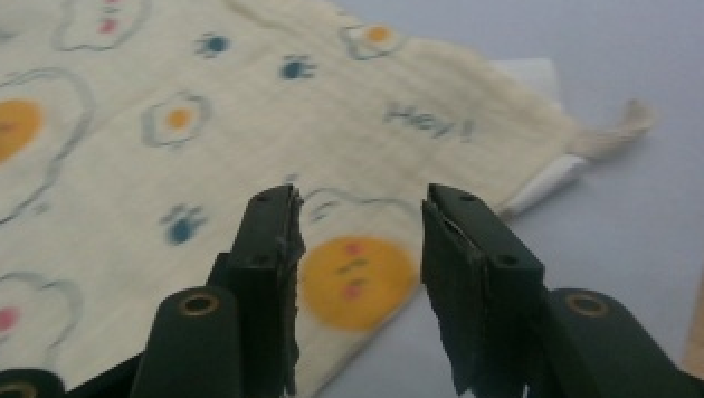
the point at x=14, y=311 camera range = 6 inches.
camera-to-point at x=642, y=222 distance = 7 inches.
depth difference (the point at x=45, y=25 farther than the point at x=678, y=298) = 4 inches.
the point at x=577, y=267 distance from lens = 6 inches.
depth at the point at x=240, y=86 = 8 inches.
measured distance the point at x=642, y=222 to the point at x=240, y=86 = 6 inches.
